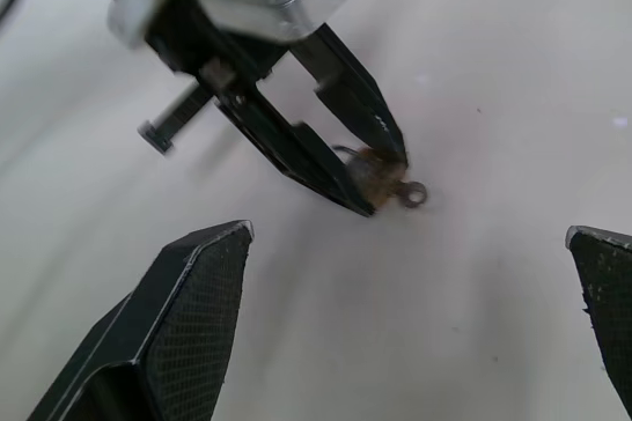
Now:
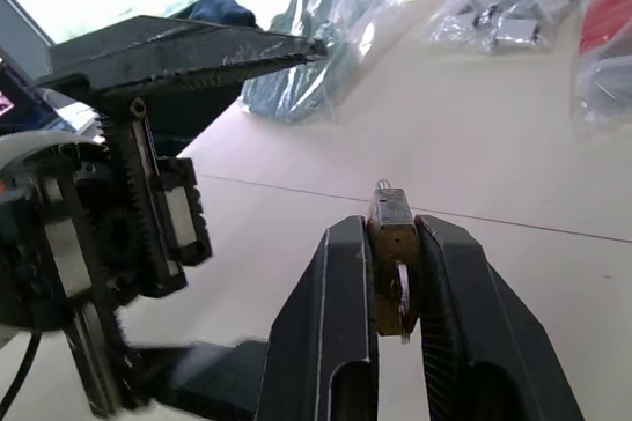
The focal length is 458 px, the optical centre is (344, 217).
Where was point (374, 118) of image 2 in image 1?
out of view
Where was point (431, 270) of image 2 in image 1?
on the gripper
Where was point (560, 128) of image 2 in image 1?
out of view
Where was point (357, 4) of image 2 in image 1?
out of view
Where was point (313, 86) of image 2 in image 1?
out of view
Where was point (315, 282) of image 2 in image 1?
on the gripper
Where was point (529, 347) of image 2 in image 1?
on the gripper
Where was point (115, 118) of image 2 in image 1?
out of view
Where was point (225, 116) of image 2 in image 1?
out of view
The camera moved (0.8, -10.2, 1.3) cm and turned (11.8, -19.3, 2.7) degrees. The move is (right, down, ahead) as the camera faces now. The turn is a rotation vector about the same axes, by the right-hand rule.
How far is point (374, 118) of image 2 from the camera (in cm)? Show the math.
In image 1: out of view, so can't triangulate
Depth by eye ≈ 45.4 cm
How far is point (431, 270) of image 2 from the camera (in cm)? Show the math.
In image 1: it moves with the camera, so can't triangulate
Depth by eye ≈ 8.0 cm
